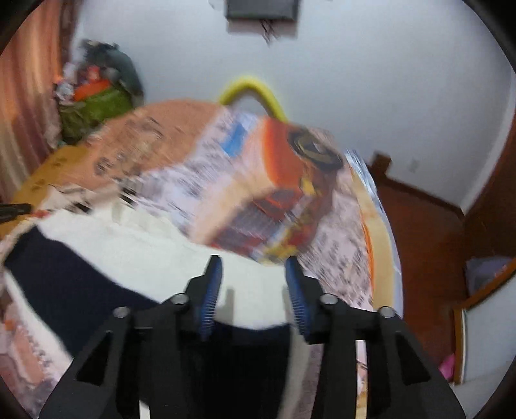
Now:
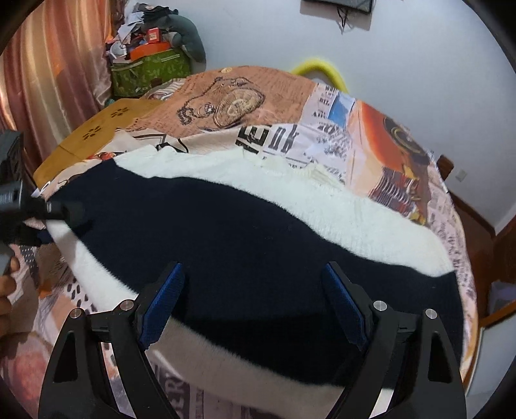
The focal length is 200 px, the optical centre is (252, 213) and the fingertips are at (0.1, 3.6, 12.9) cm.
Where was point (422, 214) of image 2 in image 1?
[294, 243]
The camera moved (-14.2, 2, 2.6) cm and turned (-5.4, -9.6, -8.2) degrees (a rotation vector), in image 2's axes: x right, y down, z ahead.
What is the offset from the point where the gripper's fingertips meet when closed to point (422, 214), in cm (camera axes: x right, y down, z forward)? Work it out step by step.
Match in image 1: (294, 243)
Lens distortion: too large to triangulate
Depth: about 18.5 cm
Right of the camera: about 21.5 cm
Down from the camera: about 0.1 cm
From the fingertips = (right, down, depth) - fingertips = (21.5, 0.1, 18.5) - (0.1, 3.6, 12.9) = (21.4, -3.5, 5.6) cm
Between the fingers? no
